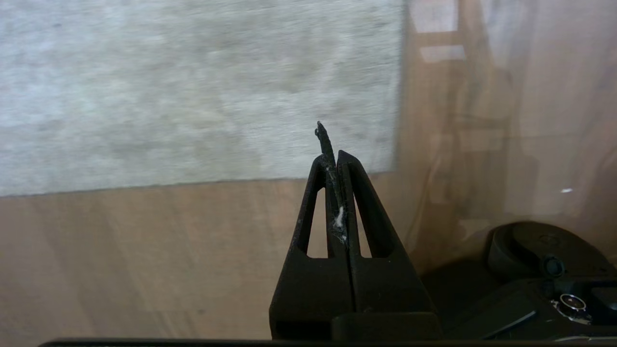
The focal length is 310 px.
**Question:** Is the spot at x=435, y=199 nearer the camera than the spot at x=379, y=111, or is it the reverse? Answer in a sentence.
**Answer:** The nearer one is the spot at x=379, y=111.

**Question:** what is distance of the spot at x=91, y=235 to the camera
No need to be exact. Tell me briefly.
**Answer:** Roughly 560 mm from the viewpoint.

**Question:** Give me the depth of the spot at x=320, y=60. No need to be exact. Tell me briefly.
**Answer:** Depth: 416 mm.

**Question:** Say the depth of the spot at x=502, y=210. No need to be exact. Answer in a sentence.
**Answer:** The depth is 522 mm.

**Question:** What's the distance from my viewpoint to the spot at x=288, y=93? No need to be exact. Tell me briefly.
**Answer:** Estimated at 435 mm.

